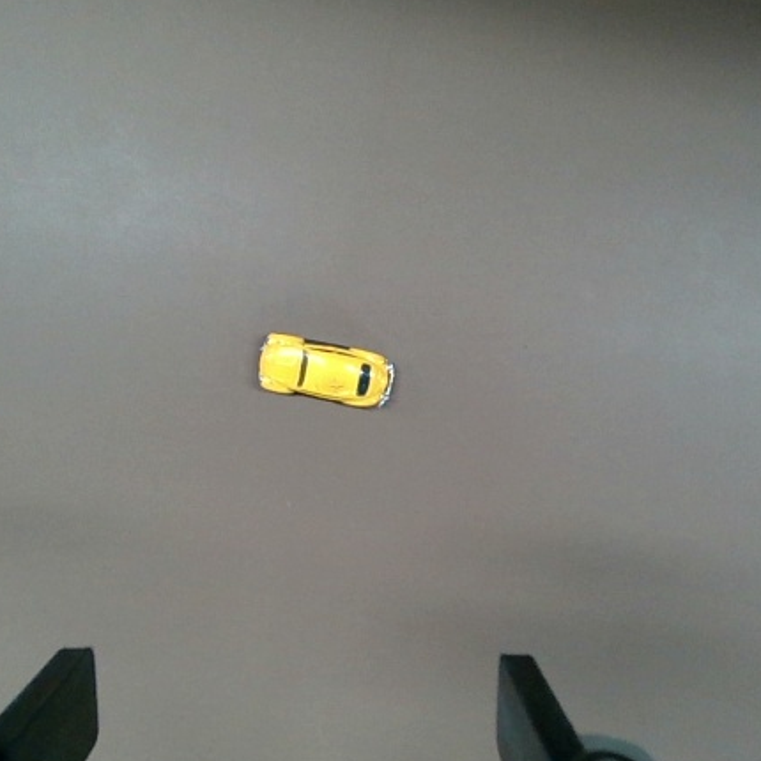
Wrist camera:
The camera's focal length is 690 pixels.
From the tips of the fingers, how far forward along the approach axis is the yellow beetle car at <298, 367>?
Around 38.9 cm forward.

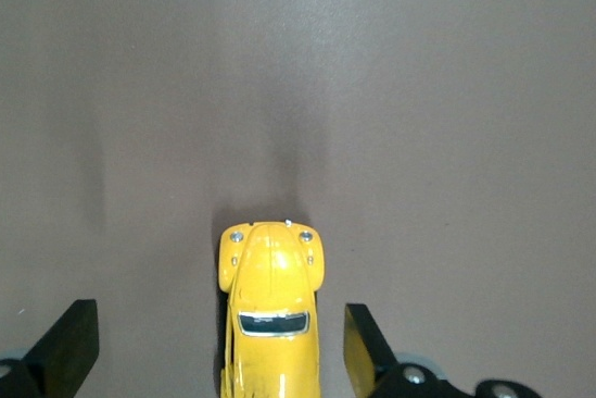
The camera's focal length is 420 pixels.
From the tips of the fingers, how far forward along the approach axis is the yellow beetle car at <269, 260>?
Around 1.1 cm forward.

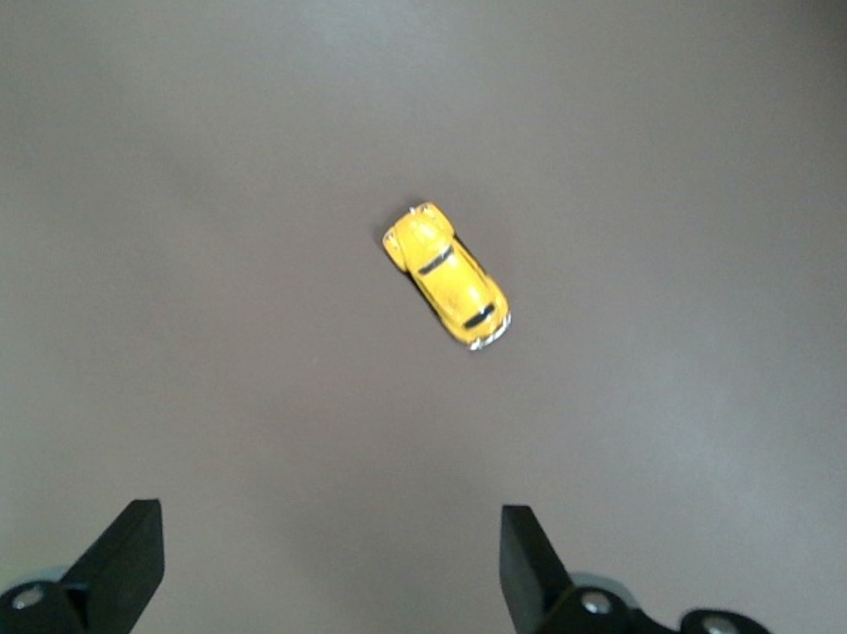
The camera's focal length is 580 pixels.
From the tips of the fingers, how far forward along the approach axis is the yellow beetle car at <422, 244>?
Around 23.5 cm forward.

